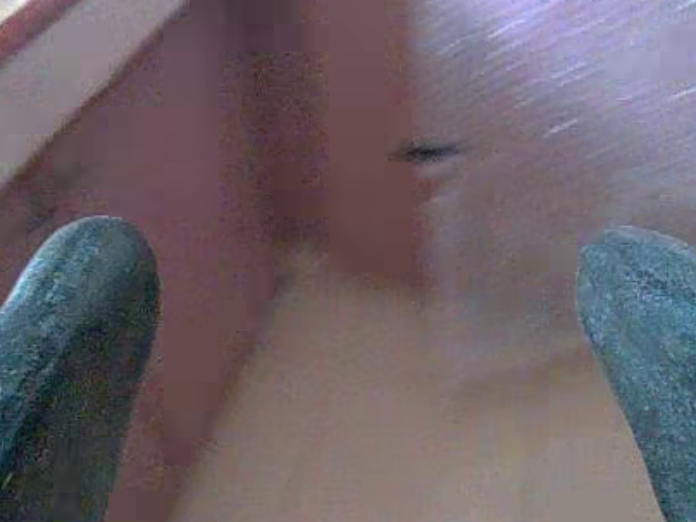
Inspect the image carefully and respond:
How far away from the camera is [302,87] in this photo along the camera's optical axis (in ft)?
2.88

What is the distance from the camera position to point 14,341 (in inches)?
2.65

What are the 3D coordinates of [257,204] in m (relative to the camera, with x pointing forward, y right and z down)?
(0.889, -0.115, -0.073)

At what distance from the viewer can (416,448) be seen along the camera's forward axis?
2.991 feet

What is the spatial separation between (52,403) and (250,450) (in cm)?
89.4

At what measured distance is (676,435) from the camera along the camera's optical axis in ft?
0.26

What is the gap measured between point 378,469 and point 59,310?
2.844 feet

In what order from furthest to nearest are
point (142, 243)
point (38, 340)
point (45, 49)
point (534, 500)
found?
point (534, 500), point (45, 49), point (142, 243), point (38, 340)

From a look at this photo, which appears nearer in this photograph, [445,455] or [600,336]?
[600,336]

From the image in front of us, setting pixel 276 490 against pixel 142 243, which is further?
pixel 276 490

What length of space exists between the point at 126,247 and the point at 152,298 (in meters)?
0.01

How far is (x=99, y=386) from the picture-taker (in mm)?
78

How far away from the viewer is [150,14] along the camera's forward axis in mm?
507

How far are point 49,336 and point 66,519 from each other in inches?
0.74

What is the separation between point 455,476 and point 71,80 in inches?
26.34

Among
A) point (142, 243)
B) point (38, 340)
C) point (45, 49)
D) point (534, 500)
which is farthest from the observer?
point (534, 500)

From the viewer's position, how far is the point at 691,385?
0.07m

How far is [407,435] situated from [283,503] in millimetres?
181

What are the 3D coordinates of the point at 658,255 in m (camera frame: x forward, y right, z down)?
(0.089, 0.039, -0.001)

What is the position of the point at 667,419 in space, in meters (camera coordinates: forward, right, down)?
(0.079, 0.036, 0.018)

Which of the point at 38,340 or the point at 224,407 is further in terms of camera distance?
the point at 224,407

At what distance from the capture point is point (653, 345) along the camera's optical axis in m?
0.08

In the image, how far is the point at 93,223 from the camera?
0.300 feet
